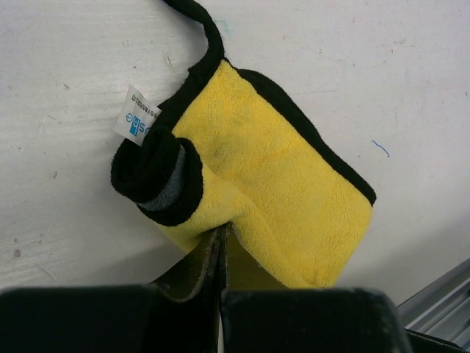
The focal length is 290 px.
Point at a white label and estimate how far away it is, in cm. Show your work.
Pixel: (137, 115)
Opposite edges: (122, 108), (151, 124)
Apparent span = √((151 - 122)² + (124 - 108)²) = 33 px
True span ≈ 1.4 cm
Distance from the camera = focal length × true span / apparent span = 290 × 1.4 / 33 = 12.3 cm
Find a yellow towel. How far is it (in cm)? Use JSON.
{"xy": [258, 169], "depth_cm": 15.9}
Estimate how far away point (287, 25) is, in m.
0.180
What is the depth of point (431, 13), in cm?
24.7
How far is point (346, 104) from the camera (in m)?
0.205
